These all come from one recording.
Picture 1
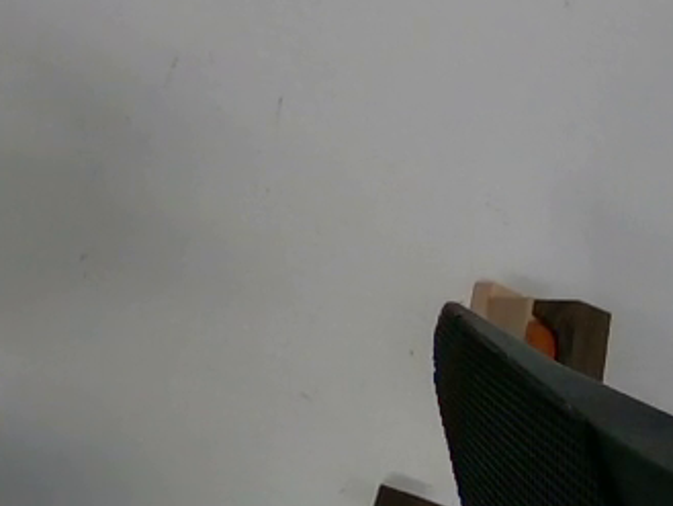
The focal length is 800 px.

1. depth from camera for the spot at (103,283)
Maybe 0.362 m.
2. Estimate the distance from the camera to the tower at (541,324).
0.466 m, roughly.
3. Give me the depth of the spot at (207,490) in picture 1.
It's 0.393 m away.
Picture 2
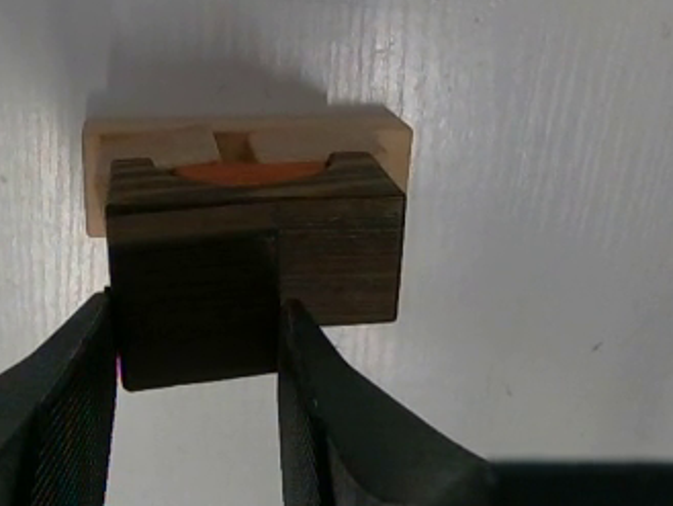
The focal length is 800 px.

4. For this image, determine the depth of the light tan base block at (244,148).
About 0.197 m.
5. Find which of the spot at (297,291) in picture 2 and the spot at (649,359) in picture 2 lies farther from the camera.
The spot at (649,359) in picture 2, I'd say.
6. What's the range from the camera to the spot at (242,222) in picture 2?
About 0.140 m.
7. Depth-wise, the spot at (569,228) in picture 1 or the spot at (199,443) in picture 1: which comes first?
The closer one is the spot at (199,443) in picture 1.
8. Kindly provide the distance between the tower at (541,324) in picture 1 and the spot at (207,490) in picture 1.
Just about 0.206 m.
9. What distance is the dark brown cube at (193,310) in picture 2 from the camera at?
Approximately 0.139 m.
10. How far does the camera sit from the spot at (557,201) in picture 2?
It's 0.257 m away.
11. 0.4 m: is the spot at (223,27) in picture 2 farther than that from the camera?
No.
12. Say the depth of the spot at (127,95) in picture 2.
I'd say 0.212 m.
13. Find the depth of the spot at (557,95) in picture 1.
Roughly 0.567 m from the viewpoint.
